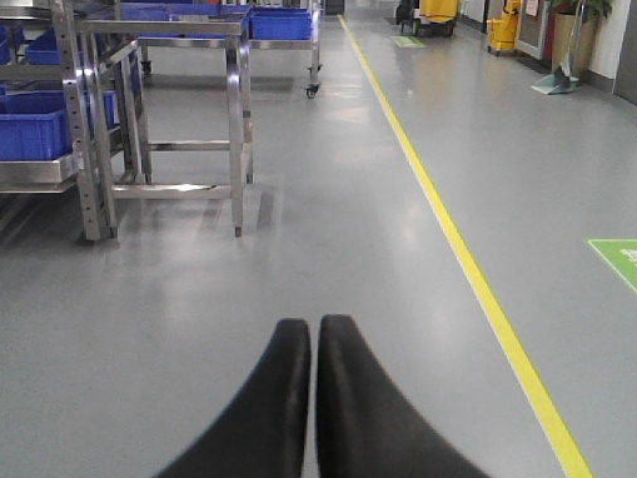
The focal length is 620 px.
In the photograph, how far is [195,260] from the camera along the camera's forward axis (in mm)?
2116

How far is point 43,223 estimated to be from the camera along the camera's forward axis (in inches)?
92.15

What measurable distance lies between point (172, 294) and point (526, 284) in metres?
1.138

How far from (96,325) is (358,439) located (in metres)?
1.810

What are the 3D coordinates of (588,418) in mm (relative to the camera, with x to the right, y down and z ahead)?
(637, 421, 1501)

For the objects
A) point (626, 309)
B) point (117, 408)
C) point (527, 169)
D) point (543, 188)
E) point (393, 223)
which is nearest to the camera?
point (117, 408)

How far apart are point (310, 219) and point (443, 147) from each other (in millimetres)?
1223

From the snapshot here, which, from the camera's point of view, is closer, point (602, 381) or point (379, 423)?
point (379, 423)

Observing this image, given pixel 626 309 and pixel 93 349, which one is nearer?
pixel 93 349

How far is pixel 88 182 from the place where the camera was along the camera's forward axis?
2.067 metres

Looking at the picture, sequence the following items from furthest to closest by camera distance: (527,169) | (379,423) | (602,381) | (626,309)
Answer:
(527,169), (626,309), (602,381), (379,423)

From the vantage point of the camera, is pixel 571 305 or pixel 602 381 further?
pixel 571 305

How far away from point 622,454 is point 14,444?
131.3 centimetres

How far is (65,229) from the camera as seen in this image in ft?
7.515

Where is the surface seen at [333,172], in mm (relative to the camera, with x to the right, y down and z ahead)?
(75, -325, 2986)

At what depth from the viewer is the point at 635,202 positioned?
272.4cm

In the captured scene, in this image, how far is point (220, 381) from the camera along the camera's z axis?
1.560 m

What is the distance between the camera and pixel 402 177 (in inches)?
114.83

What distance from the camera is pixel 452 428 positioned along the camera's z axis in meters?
1.457

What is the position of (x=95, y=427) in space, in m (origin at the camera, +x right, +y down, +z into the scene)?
(-0.492, 0.416, 1.411)

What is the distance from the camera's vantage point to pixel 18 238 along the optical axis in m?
2.237

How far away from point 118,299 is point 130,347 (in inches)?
10.03

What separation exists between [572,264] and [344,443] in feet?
7.517
